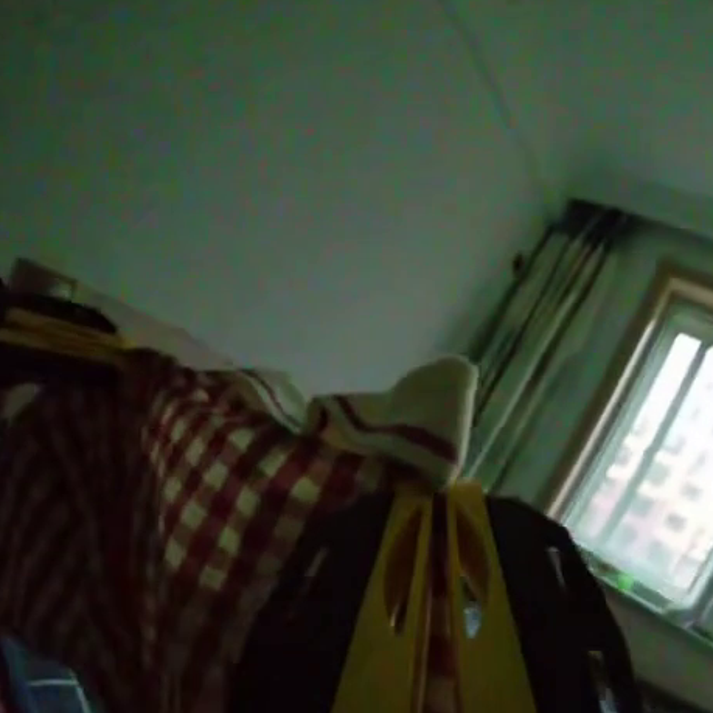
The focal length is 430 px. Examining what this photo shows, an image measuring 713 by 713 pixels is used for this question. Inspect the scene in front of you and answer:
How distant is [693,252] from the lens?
6.814 feet

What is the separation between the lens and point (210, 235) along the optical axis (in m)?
1.570

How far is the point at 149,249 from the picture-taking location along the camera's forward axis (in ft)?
4.799

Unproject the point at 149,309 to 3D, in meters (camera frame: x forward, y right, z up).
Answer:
(1.527, -0.733, 0.196)

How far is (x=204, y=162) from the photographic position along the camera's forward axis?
1.464 m

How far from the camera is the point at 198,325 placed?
165.3 centimetres

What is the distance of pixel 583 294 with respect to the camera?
2393mm

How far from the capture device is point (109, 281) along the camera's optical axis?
1415 mm

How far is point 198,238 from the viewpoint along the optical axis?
1.547 m

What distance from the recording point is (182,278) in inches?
61.47

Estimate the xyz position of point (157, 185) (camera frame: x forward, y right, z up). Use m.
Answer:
(1.403, -0.669, 0.593)
